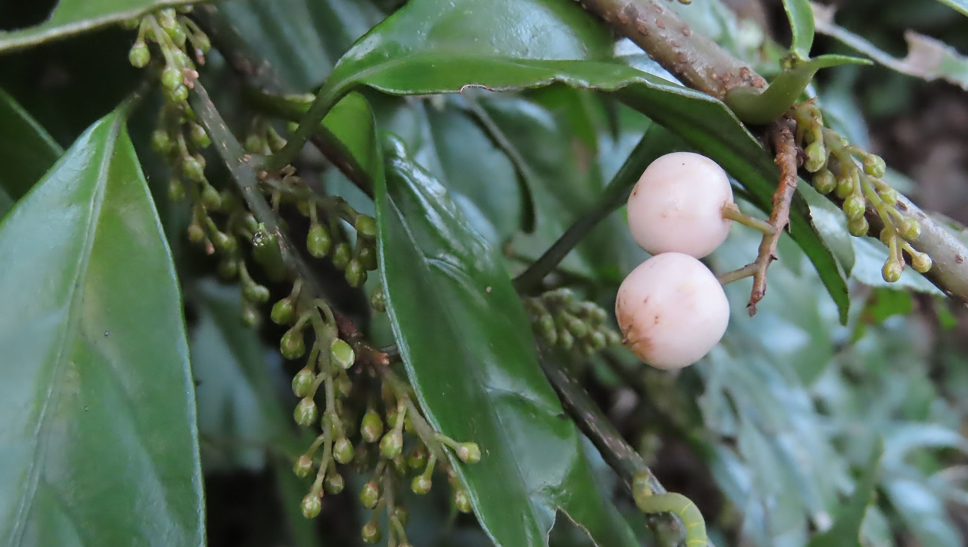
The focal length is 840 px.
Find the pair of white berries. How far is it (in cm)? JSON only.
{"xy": [675, 270], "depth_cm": 7.6}
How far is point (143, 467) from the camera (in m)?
0.07
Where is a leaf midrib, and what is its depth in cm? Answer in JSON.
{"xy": [66, 338], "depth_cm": 7.1}
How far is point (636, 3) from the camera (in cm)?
8.7
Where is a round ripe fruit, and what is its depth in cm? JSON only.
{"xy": [671, 311], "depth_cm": 7.5}
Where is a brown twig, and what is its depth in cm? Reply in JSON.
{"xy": [775, 215], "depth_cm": 7.3}
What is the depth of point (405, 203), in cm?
8.7
